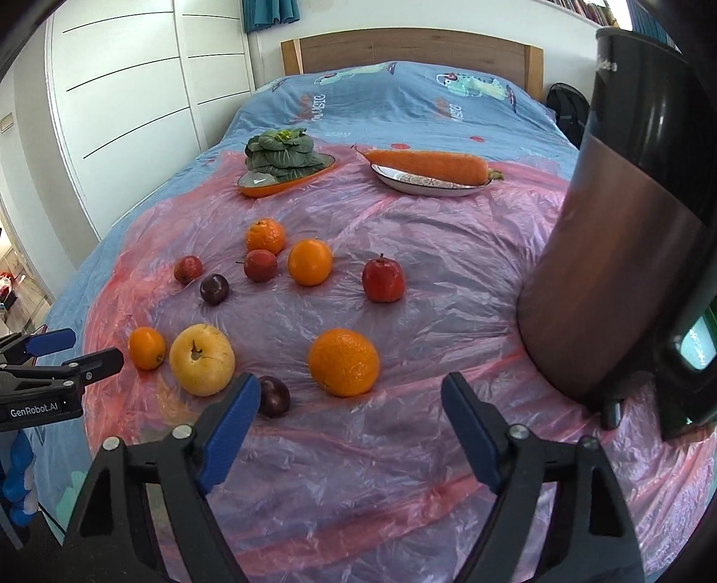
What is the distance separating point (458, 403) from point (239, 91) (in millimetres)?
1894

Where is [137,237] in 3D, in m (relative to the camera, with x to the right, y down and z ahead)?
(-0.337, -0.101, 0.335)

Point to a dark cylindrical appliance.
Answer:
(628, 247)

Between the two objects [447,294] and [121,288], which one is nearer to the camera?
[447,294]

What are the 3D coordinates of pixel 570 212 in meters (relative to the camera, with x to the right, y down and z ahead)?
(0.141, -0.056, 0.128)

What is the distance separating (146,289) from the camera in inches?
9.58

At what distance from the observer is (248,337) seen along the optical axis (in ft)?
0.67

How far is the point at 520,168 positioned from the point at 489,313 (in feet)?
1.19

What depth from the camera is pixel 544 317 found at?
16.1 cm

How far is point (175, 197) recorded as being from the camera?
422 mm

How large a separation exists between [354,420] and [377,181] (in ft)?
1.09

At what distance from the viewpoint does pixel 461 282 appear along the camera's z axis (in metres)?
0.22

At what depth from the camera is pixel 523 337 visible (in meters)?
0.18

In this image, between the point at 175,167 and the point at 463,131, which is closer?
the point at 463,131

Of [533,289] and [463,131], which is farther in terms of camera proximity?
[463,131]

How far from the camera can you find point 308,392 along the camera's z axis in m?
0.17

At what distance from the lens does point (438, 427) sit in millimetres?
141

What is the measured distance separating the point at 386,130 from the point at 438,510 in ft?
2.55

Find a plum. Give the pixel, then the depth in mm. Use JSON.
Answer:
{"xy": [273, 395], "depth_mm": 160}
